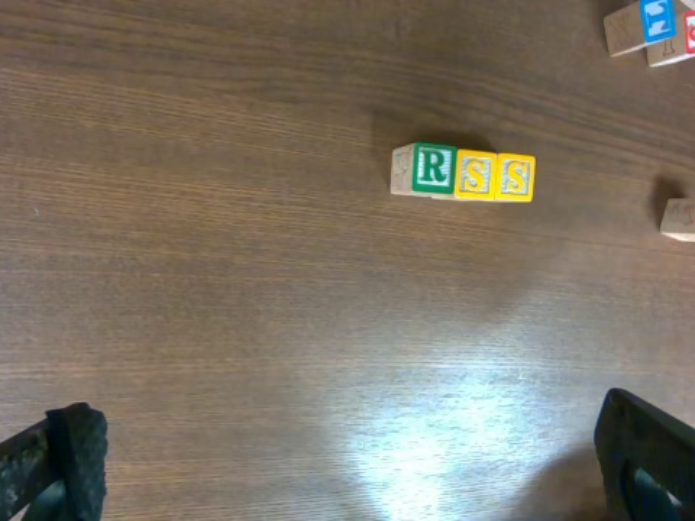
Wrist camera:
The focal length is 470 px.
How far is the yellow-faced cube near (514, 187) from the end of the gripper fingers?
25.8cm.
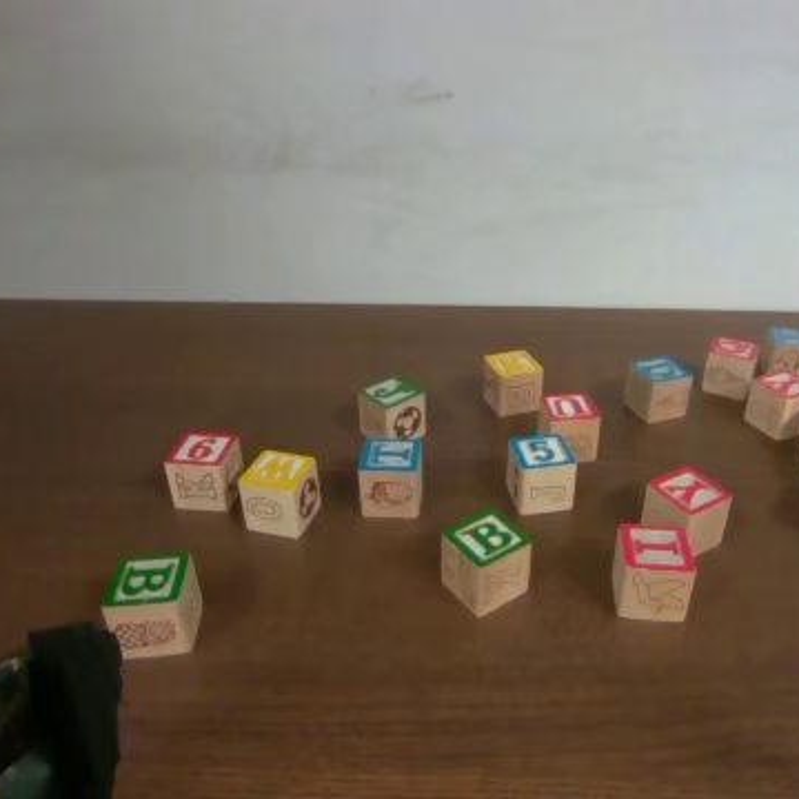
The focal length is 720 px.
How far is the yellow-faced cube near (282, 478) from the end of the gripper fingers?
28.1cm.
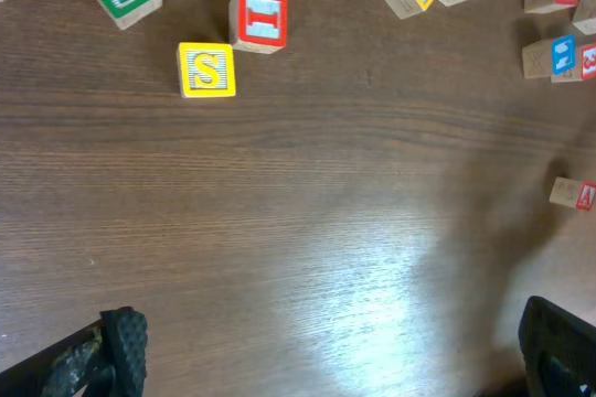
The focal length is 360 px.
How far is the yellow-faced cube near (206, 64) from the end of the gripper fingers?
17.6cm.
